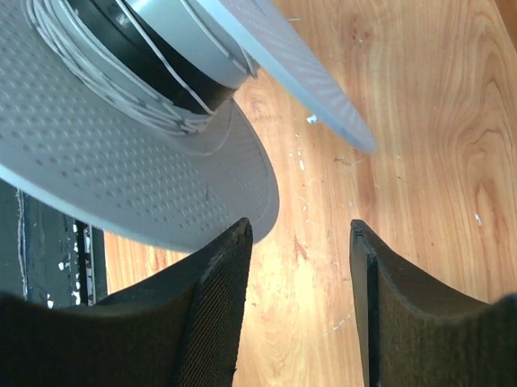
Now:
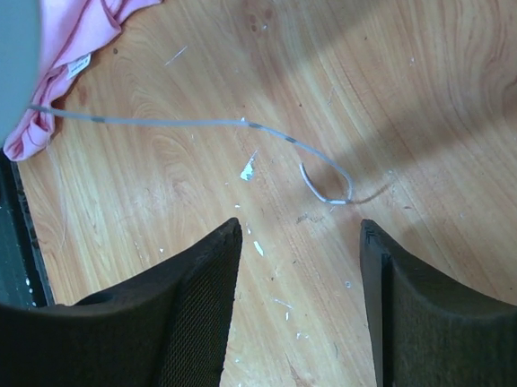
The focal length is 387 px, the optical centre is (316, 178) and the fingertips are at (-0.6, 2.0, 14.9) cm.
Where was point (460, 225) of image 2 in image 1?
[420, 196]
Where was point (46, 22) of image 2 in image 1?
out of view
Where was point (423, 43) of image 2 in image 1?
[443, 102]
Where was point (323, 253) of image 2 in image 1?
[342, 182]
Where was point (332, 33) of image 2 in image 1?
[399, 69]
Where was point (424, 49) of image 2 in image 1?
[442, 105]
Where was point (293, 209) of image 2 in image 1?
[334, 152]
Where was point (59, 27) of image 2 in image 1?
out of view
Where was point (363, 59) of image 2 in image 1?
[410, 93]
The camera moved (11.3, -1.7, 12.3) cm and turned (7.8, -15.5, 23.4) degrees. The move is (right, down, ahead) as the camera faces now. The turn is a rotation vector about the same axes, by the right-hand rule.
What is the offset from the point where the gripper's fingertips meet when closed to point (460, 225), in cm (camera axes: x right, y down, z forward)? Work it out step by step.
In image 1: (420, 196)
Lens distortion: small
With the camera's turn undone = (420, 196) rotated by (-7.8, 15.5, -23.4) degrees = (553, 182)
Shift in x = 553 - 460 = 93 px
Pixels from centre = 553 - 316 = 237 px
Depth = (focal length * move right - pixels from centre * move ahead) / shift = (387 * 11.3 - 237 * 12.3) / 93 = (4373.1 - 2915.1) / 93 = 1458 / 93 = 15.7 cm
Right of the camera = (x - centre x) * depth / focal length = (460 - 316) * 15.7 / 387 = 5.8 cm
Down from the camera = (y - centre y) * depth / focal length = (225 - 178) * 15.7 / 387 = 1.9 cm
From the fingertips = (right, down, depth) - fingertips = (5.8, 1.9, 15.7) - (-0.6, 2.0, 14.9) = (6.4, -0.1, 0.8) cm
Between the fingers? no
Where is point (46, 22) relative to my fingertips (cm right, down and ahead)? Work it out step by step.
In image 1: out of view, so can't triangulate
Depth by eye ≈ 26.9 cm
Right of the camera ≈ -19.1 cm
Down from the camera ≈ -11.0 cm
From the fingertips = (right, down, depth) - fingertips = (-19.1, -11.0, 26.9) - (-0.6, 2.0, 14.9) = (-18.5, -13.0, 12.0) cm
Between the fingers? no
